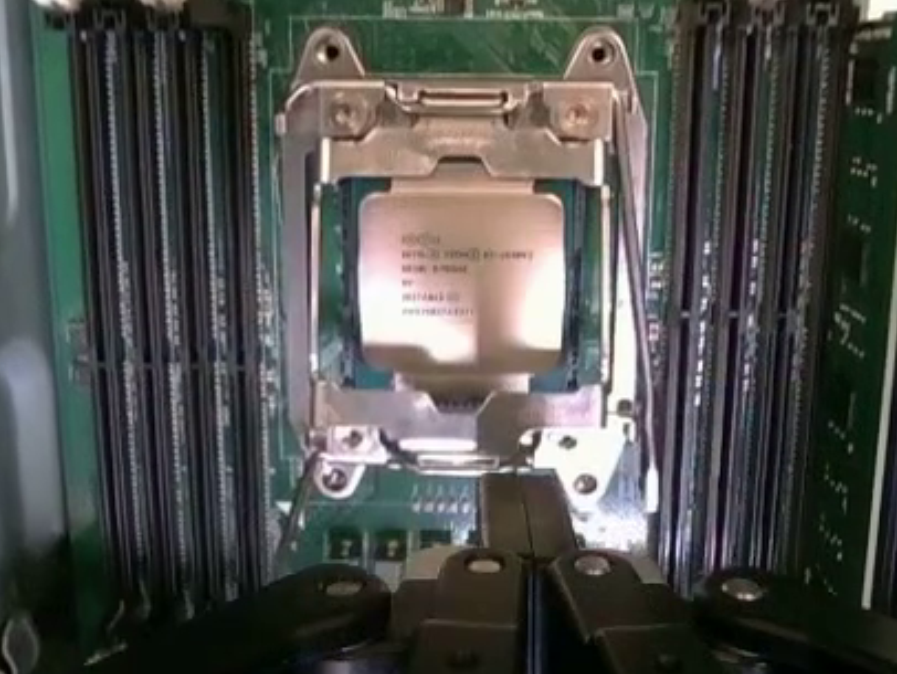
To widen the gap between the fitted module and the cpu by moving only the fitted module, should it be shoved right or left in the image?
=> right
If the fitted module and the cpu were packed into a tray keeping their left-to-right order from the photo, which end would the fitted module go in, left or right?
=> right
